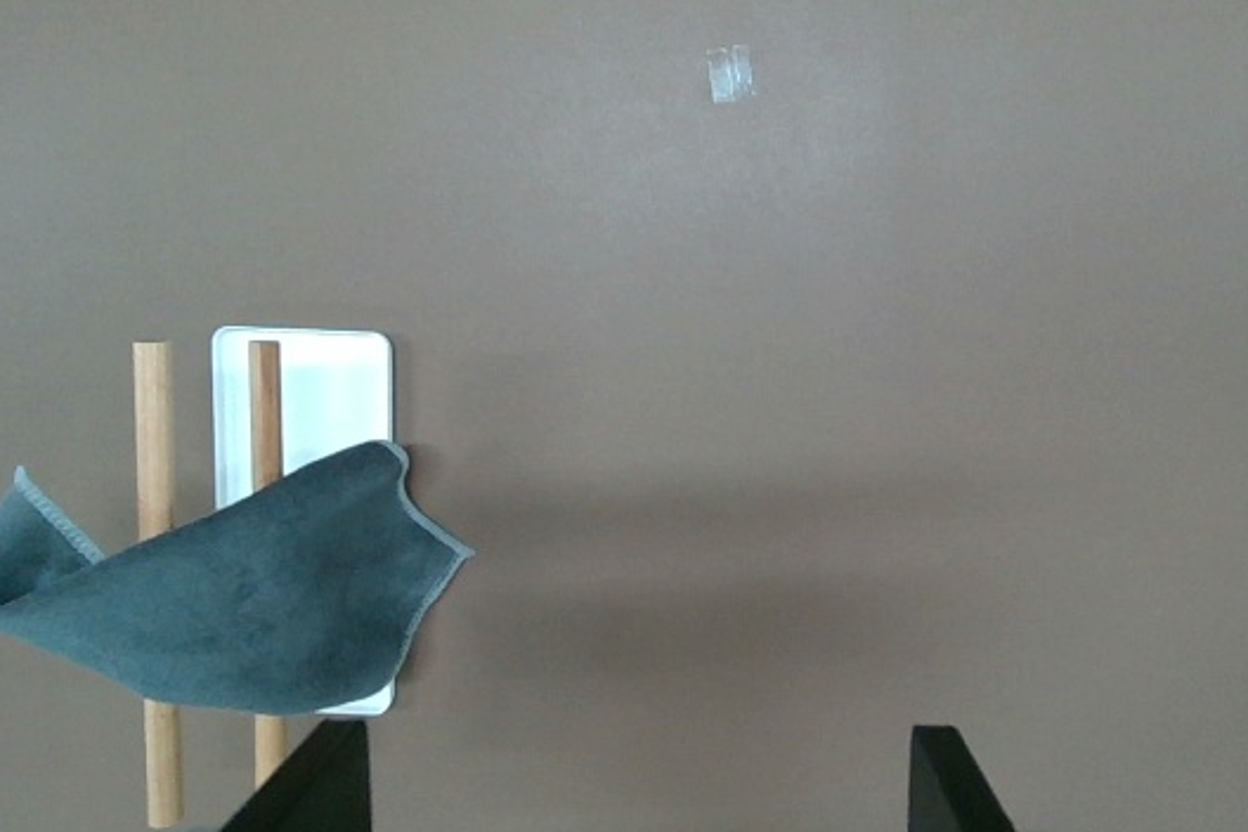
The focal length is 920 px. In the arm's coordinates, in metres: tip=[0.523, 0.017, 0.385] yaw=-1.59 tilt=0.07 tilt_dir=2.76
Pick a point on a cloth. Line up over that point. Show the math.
Cloth: pixel (282, 603)
Going straight down, the gripper lands at: (701, 401)
Gap right in the image ≈ -0.207 m
Gap up in the image ≈ -0.081 m
Image right, in the arm's axes = (cos(yaw), sin(yaw)) = (cos(-1.59), sin(-1.59)) = (-0.019, -1.000)
Image up, in the arm's axes = (-sin(yaw), cos(yaw)) = (1.000, -0.019)
Move = gap right * image right + gap up * image up = -0.207 * (-0.019, -1.000) + (-0.081) * (1.000, -0.019) = (-0.077, 0.209) m
New position = tip + move = (0.523, 0.017) + (-0.077, 0.209) = (0.446, 0.226) m
Distance to move = sqrt((-0.077)^2 + 0.209^2) = 0.223 m
Lined up to begin with (within 0.02 m)? 0.223 >= 0.02, so no
